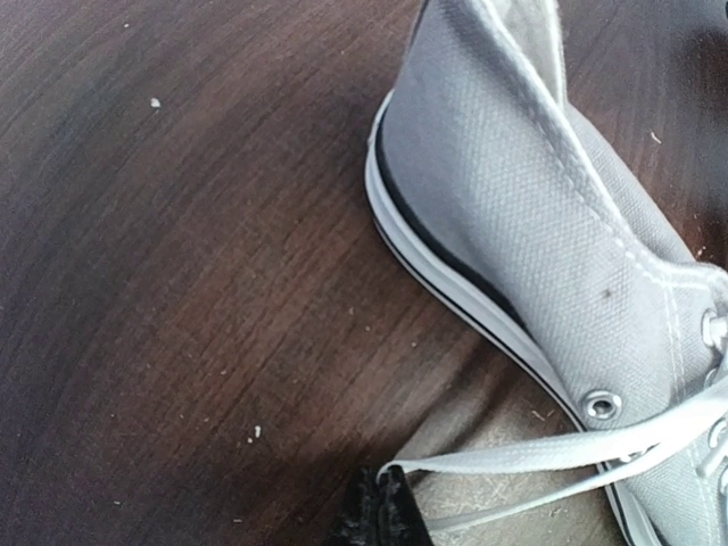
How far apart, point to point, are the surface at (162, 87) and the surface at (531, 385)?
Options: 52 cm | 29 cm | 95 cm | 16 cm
16 cm
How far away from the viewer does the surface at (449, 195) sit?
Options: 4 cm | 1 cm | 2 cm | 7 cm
7 cm
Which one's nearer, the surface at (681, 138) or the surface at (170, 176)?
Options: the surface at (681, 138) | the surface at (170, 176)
the surface at (170, 176)
